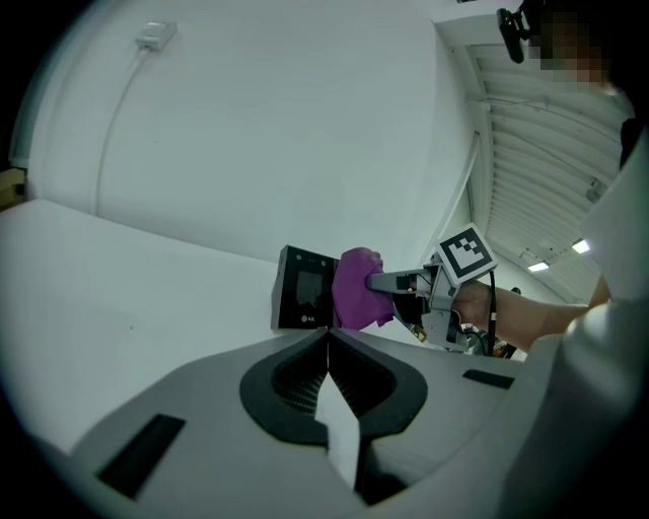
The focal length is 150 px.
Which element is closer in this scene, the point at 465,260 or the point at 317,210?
the point at 465,260

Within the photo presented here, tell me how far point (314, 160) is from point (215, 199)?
0.32 metres

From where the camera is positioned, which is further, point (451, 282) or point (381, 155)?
point (381, 155)

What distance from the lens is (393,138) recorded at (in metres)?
0.55

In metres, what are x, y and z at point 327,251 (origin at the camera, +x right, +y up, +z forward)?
(0.006, 0.027, 0.667)

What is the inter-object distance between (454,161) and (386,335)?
149.8 cm

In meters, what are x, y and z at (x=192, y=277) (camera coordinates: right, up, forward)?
(-0.236, -0.034, 0.220)

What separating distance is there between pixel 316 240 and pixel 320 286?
38.0 centimetres

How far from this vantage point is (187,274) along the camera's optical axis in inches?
8.60

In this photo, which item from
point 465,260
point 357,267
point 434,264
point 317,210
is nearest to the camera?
point 465,260

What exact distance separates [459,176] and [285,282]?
183.2 centimetres

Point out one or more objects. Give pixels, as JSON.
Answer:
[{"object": "thin cable", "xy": [120, 106]}]

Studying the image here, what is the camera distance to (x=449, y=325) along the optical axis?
16.8 centimetres

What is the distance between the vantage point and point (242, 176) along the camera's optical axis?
36.7cm

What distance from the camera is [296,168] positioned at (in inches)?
17.05

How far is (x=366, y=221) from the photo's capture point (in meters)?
0.71

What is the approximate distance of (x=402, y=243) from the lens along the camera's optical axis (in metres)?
1.00

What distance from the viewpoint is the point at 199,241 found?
1.227ft
